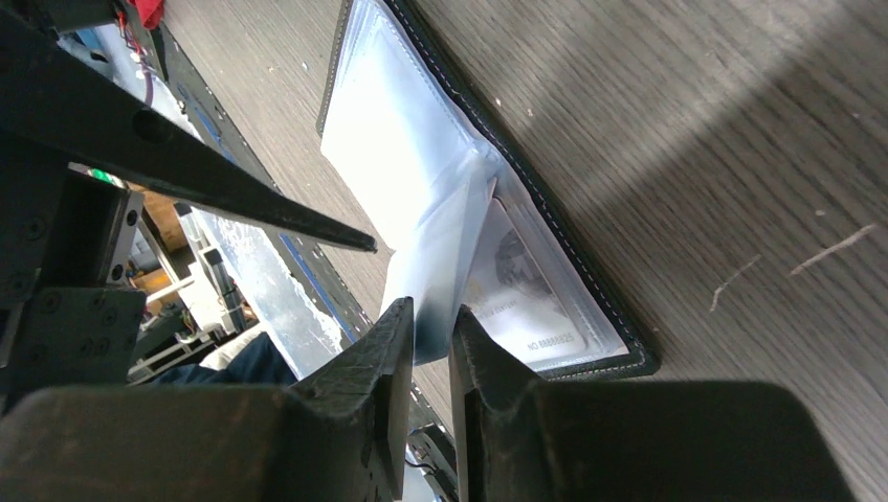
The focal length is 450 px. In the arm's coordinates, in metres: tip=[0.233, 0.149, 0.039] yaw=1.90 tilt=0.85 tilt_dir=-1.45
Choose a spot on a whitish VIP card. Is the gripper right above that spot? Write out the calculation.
Whitish VIP card: pixel (510, 298)
Spot straight below the gripper: (485, 274)
Error right in the image: about 0.013 m
Error up in the image: about -0.003 m
Image right, in the arm's axes = (cos(yaw), sin(yaw)) = (cos(1.90), sin(1.90)) = (-0.323, 0.946)
Image up, in the arm's axes = (-sin(yaw), cos(yaw)) = (-0.946, -0.323)
Move = error right * image right + error up * image up = 0.013 * (-0.323, 0.946) + (-0.003) * (-0.946, -0.323) = (-0.001, 0.013) m
Goal = tip + move = (0.233, 0.149) + (-0.001, 0.013) = (0.232, 0.162) m
Distance to move = sqrt((-0.001)^2 + 0.013^2) = 0.013 m
Lined up (within 0.02 m)? 0.013 < 0.02, so yes
